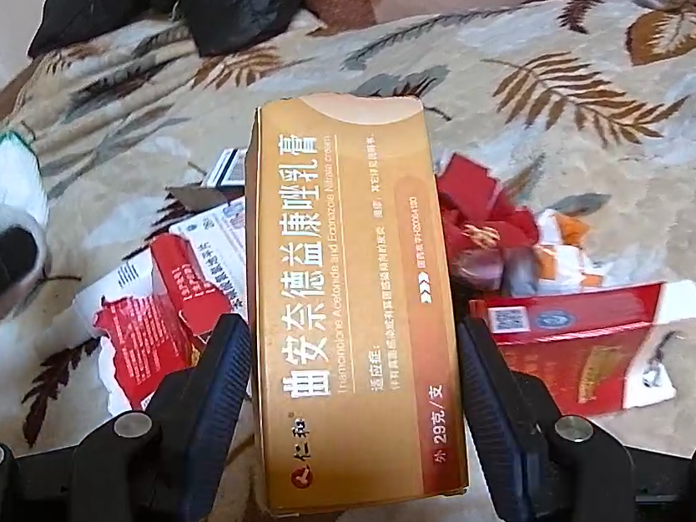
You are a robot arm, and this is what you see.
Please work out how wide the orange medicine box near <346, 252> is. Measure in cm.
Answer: 4.4 cm
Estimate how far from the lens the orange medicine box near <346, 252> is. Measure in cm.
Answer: 11.3 cm
